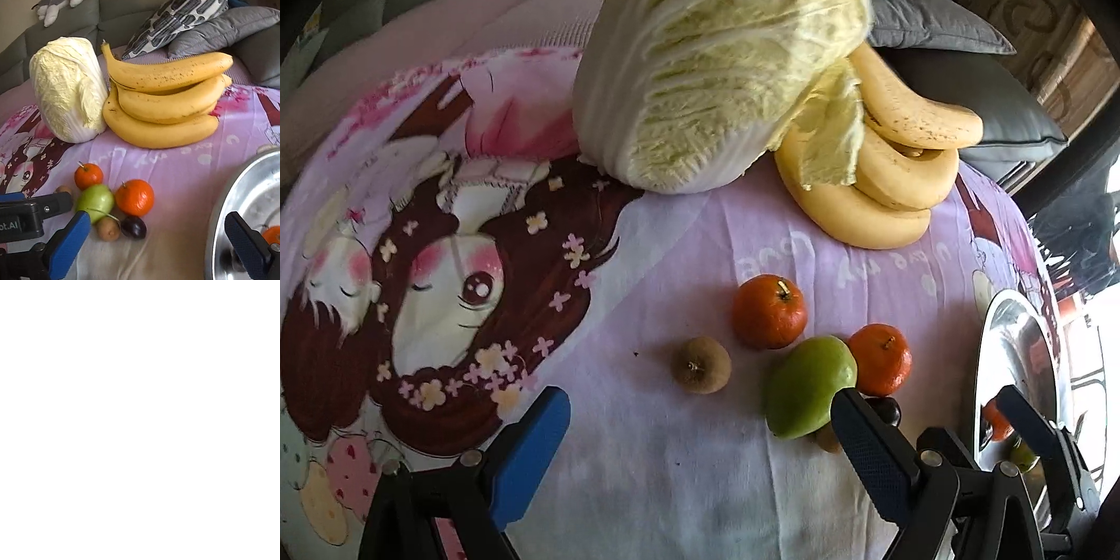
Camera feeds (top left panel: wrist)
I want to know how far the steel bowl at <234, 189> is from the camera. Report lengths in centimetres. Answer in JSON. Answer: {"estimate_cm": 14.5}
How wide is the plum at <135, 227> from the gripper's point of view? Report lengths in centimetres. Answer in JSON. Answer: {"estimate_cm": 2.7}
Distance of the cabbage at <67, 89> from the lens? Report lengths in centimetres. Answer in JSON. Answer: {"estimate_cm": 16.4}
